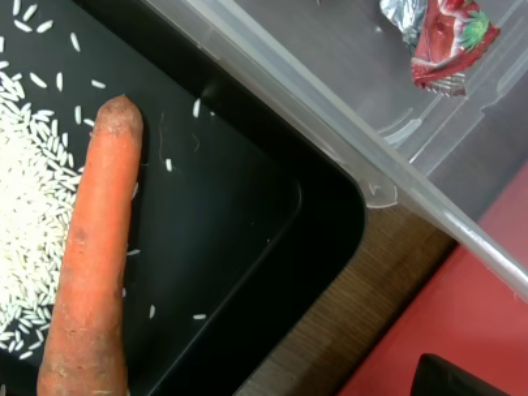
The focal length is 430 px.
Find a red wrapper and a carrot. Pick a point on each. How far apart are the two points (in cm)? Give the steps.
Red wrapper: pixel (458, 37), depth ≈ 15.7 cm
Carrot: pixel (81, 387), depth ≈ 17.0 cm
Gap across the image ≈ 19.9 cm
Depth gap = 17.0 - 15.7 = 1.3 cm
Distance = √(gap across the image² + depth gap²) = √(19.9² + 1.3²) = 19.9 cm
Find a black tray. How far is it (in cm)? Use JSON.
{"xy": [249, 219], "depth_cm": 19.7}
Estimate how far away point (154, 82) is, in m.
0.169
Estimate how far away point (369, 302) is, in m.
0.230
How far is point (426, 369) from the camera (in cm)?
9.0
